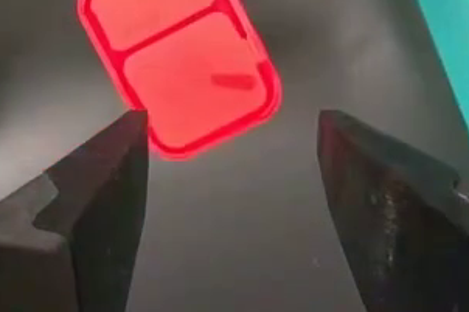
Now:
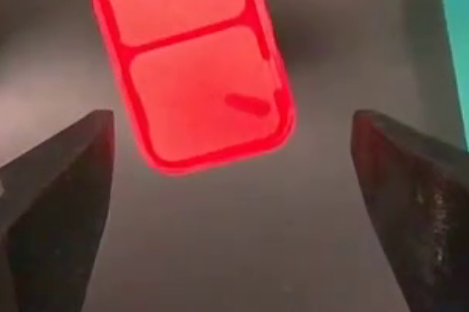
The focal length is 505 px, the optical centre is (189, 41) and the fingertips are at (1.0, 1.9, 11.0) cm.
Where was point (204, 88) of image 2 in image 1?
[193, 74]
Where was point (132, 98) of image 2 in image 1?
[131, 96]
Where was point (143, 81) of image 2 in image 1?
[138, 79]
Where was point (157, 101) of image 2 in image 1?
[154, 95]
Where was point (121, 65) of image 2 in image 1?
[116, 69]
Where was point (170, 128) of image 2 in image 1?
[169, 117]
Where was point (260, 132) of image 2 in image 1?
[250, 105]
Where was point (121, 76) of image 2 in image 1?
[118, 79]
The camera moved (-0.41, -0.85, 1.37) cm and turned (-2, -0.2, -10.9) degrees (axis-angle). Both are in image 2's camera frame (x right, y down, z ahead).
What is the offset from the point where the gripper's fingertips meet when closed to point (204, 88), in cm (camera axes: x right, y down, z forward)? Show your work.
Match in image 1: (193, 74)
Lens distortion: small
Corrected for the turn = (193, 74) rotated by (2, 0.2, 10.9) degrees = (190, 57)
Parallax in y = 57 - 88 = -31 px
Pixels from centre = 57 - 41 = 16 px
Depth = (focal length * move down - pixels from centre * move ahead) / parallax = (505 * (-0.85) - 16 * 1.37) / (-31) = (-429.25 - 21.92) / (-31) = -451.17 / (-31) = 14.6 cm
Right of the camera = (x - centre x) * depth / focal length = (204 - 189) * 14.6 / 505 = 0.4 cm
Down from the camera = (y - centre y) * depth / focal length = (88 - 41) * 14.6 / 505 = 1.4 cm
Offset = (right, down, depth) - fingertips = (0.4, 1.4, 14.6) - (1.0, 1.9, 11.0) = (-0.6, -0.5, 3.6) cm
Between the fingers? no
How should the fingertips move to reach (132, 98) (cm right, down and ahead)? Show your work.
Match in image 1: (131, 96)
Lens distortion: small
Corrected for the turn = (131, 96) rotated by (2, 0.2, 10.9) degrees = (125, 67)
Parallax in y = 67 - 98 = -31 px
Pixels from centre = 67 - 41 = 26 px
Depth = (focal length * move down - pixels from centre * move ahead) / parallax = (505 * (-0.85) - 26 * 1.37) / (-31) = (-429.25 - 35.62) / (-31) = -464.87 / (-31) = 15.0 cm
Right of the camera = (x - centre x) * depth / focal length = (132 - 189) * 15.0 / 505 = -1.7 cm
Down from the camera = (y - centre y) * depth / focal length = (98 - 41) * 15.0 / 505 = 1.7 cm
Offset = (right, down, depth) - fingertips = (-1.7, 1.7, 15.0) - (1.0, 1.9, 11.0) = (-2.7, -0.2, 4.0) cm
Between the fingers? no
